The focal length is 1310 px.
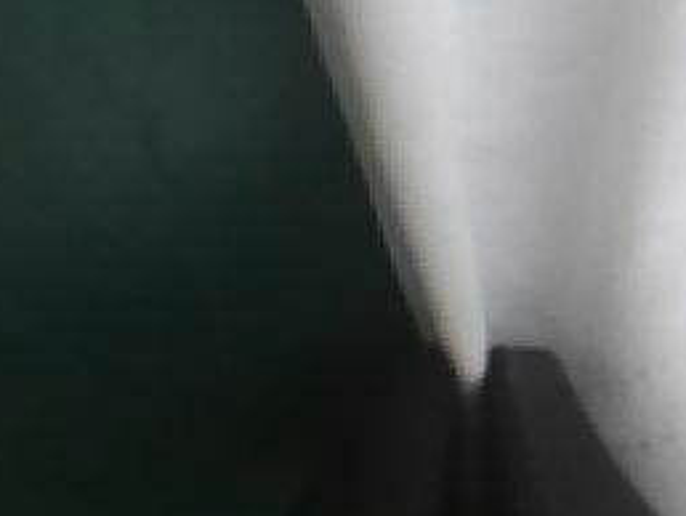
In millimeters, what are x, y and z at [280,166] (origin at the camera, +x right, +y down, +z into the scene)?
(-6, -8, 118)

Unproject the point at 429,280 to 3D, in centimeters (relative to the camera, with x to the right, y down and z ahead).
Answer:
(0.8, 0.2, 12.0)

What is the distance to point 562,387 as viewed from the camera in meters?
0.110

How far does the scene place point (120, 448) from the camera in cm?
12.6

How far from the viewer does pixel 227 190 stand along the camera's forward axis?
119 mm

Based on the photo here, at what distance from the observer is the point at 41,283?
12.1cm

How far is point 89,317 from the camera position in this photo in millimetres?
122

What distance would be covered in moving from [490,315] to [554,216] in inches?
0.43

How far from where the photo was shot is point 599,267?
12.0 centimetres

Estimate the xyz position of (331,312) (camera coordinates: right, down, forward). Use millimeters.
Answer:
(-1, 5, 123)

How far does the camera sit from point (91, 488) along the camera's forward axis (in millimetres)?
127

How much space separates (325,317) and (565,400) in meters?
0.026

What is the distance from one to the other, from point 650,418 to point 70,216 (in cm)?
5.6

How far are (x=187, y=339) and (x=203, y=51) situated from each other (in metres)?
0.027

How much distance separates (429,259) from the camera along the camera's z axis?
119 millimetres

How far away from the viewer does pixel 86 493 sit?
12.7cm
